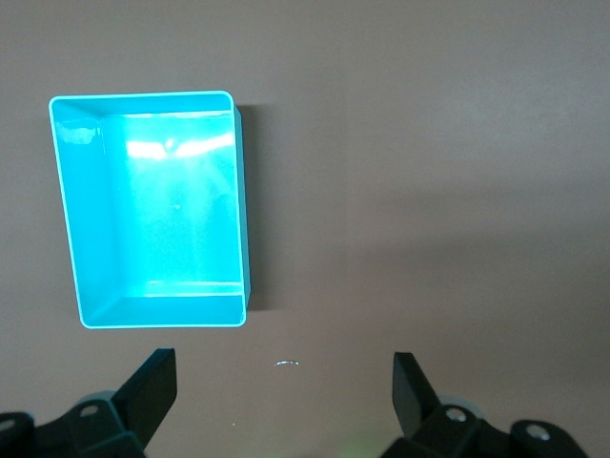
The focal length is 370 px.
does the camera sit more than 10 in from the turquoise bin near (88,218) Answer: yes
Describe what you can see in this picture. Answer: An empty bright blue rectangular bin sits on a plain grey-brown surface, with two black gripper fingers reaching in from the bottom edge.
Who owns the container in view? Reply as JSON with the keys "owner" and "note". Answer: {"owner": null, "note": "The photo doesn't show who owns it."}
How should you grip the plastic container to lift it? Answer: Pinch one side wall near the rim.
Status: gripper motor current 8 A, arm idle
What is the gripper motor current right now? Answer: 8 A
